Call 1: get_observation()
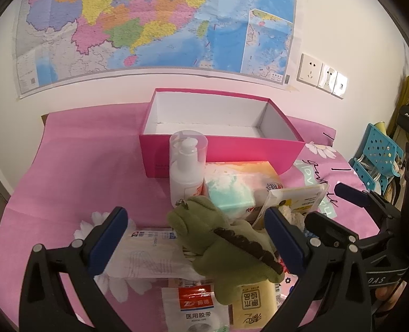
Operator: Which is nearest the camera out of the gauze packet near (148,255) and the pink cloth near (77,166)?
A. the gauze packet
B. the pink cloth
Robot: A
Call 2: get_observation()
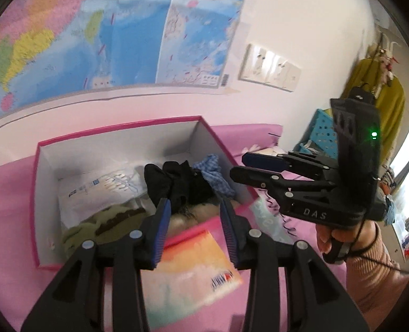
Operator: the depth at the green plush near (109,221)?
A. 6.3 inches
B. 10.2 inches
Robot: A
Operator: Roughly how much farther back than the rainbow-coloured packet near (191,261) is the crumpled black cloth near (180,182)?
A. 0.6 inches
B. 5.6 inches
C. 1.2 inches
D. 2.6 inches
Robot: D
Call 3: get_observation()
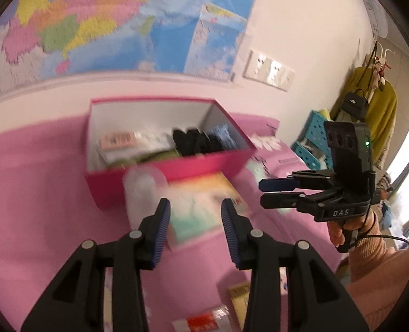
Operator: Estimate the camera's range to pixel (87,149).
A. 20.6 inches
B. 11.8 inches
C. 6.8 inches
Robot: C
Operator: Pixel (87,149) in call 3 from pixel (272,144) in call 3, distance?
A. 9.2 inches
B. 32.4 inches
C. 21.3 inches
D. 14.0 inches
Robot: C
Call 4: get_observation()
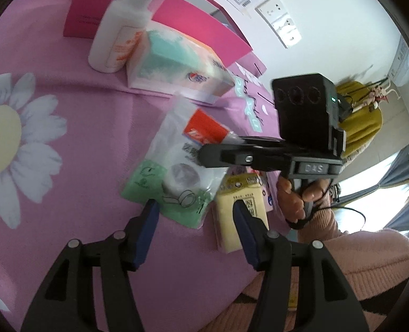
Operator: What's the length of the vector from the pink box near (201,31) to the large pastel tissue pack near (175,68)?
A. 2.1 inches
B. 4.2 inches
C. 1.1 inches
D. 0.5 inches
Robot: B
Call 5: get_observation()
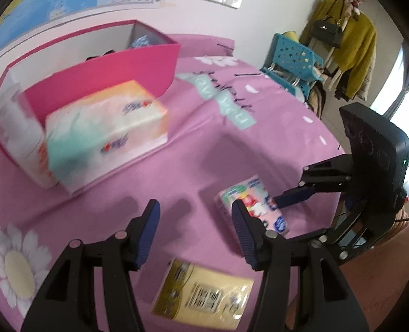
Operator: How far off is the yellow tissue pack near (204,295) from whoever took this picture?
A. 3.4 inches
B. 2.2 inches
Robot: A
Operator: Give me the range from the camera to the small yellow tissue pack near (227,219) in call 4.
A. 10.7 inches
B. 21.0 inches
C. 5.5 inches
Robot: C
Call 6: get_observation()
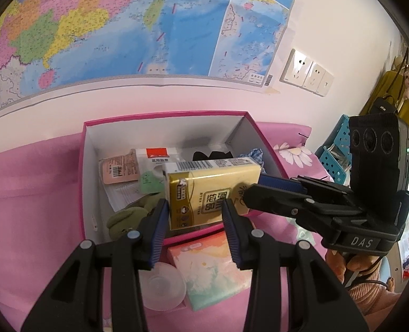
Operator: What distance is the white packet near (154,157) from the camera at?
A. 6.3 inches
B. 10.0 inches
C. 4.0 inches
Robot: B
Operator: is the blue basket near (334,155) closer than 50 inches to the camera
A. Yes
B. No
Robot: A
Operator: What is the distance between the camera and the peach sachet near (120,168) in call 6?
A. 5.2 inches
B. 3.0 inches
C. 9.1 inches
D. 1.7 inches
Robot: C
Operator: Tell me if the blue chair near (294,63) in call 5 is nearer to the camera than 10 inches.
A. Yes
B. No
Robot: B
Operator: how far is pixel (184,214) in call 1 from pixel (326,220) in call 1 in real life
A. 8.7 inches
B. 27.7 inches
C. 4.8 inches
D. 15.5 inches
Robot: C
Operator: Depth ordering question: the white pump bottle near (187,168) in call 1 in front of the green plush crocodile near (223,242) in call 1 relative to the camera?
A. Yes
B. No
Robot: B
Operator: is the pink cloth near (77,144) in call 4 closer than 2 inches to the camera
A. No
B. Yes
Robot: A
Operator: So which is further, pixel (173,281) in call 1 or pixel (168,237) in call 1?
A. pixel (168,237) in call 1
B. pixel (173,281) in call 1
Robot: A
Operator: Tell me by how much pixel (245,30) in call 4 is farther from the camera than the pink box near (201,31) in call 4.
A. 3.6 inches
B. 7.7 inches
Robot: B
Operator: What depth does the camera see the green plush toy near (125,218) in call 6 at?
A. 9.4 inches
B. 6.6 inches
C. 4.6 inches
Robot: B
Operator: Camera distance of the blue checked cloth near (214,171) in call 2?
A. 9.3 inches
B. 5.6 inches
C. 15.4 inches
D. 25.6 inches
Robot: A
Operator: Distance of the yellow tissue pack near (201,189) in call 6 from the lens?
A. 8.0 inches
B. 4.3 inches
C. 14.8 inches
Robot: B
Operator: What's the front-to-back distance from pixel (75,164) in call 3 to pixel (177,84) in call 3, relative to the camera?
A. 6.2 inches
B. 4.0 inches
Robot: B
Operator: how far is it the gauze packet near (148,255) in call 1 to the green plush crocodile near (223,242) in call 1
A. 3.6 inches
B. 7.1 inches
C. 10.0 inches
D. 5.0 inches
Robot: A
